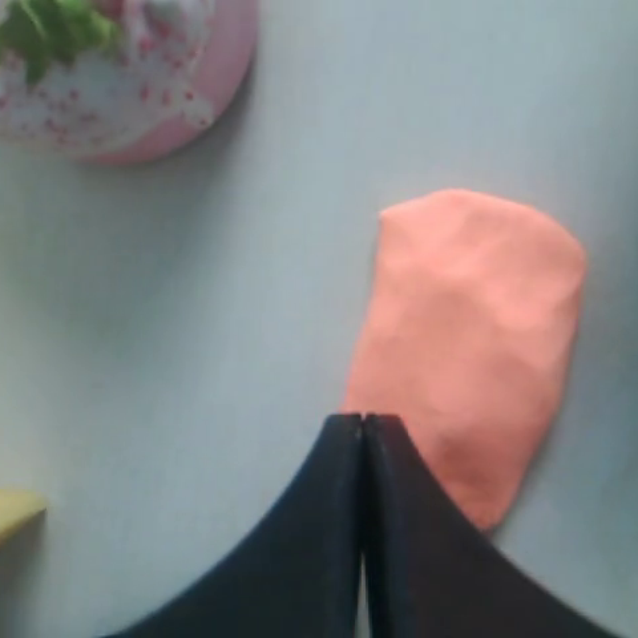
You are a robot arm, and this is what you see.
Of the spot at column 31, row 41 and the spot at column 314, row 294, the spot at column 314, row 294 is lower.
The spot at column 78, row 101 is 3.6 cm above the table.
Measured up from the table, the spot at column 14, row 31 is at 4.9 cm.
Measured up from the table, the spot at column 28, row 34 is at 4.8 cm.
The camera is 13.9 cm above the table.
